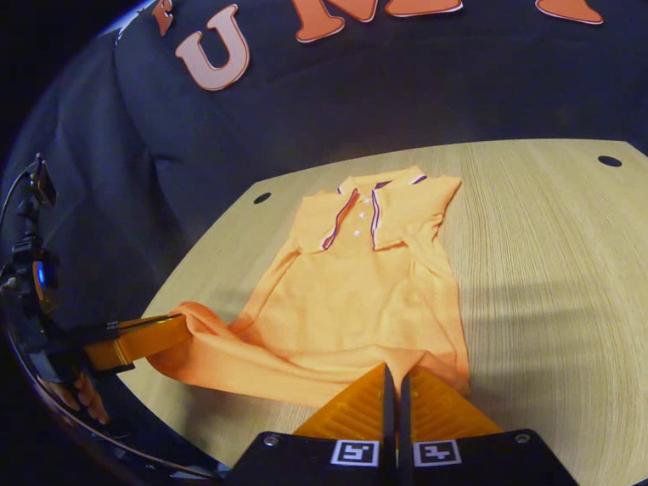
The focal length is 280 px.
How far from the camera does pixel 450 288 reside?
24.9 centimetres

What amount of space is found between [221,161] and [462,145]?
712mm

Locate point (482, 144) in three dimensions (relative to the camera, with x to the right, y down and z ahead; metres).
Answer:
(0.345, -0.266, 0.506)

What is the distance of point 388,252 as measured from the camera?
1.089ft

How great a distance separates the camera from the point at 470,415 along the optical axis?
7.6 cm

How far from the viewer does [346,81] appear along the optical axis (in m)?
0.522

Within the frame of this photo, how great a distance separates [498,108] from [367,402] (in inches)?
25.10

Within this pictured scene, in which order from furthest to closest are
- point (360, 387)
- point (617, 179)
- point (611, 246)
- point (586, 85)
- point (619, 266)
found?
point (586, 85), point (617, 179), point (611, 246), point (619, 266), point (360, 387)

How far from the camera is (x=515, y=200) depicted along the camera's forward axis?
31.4 cm

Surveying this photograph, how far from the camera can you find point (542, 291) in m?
0.194

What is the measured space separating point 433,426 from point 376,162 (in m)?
0.621

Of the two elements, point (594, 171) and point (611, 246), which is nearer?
point (611, 246)

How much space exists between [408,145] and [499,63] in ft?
1.066

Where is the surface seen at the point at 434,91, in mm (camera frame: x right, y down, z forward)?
(212, -379, 469)

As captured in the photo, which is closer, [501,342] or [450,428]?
[450,428]

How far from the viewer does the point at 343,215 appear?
44.2 centimetres

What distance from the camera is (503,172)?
387 millimetres

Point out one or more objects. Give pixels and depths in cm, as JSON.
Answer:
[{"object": "wooden table", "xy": [611, 281], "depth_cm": 15.3}, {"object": "orange polo shirt", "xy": [356, 298], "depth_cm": 29.6}]
